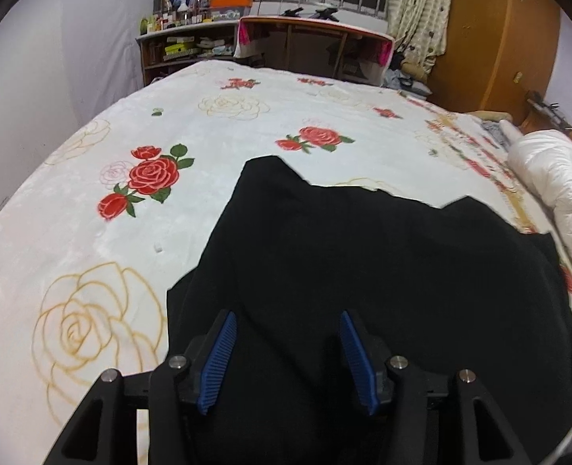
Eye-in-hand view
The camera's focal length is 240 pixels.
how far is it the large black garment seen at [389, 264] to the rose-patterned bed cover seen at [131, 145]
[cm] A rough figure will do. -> 44
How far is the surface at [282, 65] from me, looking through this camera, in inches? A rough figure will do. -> 55
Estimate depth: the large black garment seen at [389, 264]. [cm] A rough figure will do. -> 16
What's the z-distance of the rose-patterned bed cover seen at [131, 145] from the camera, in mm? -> 356
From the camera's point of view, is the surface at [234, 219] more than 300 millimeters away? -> no
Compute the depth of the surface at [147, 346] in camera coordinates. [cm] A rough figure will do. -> 17
